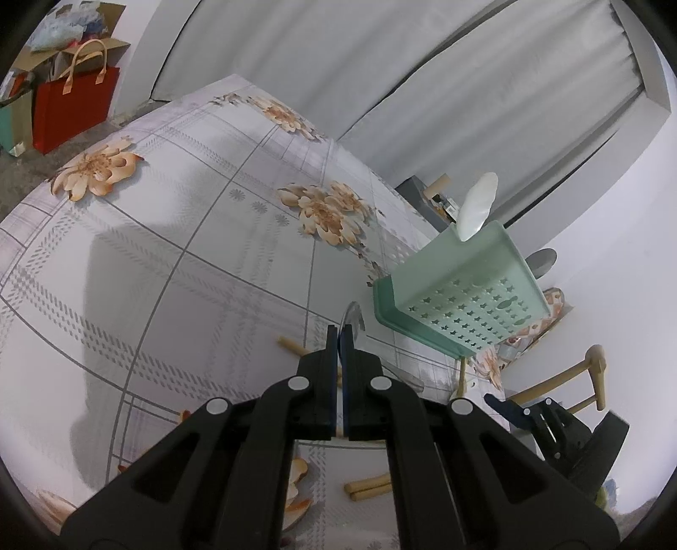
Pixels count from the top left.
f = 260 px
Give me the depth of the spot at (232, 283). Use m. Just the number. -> 0.163
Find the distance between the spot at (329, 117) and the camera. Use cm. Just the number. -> 102.9
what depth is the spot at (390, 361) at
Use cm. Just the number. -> 22.2
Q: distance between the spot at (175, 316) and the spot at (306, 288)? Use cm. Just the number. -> 10.8
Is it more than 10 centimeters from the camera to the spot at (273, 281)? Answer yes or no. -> Yes
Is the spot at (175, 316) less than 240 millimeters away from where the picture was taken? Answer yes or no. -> Yes
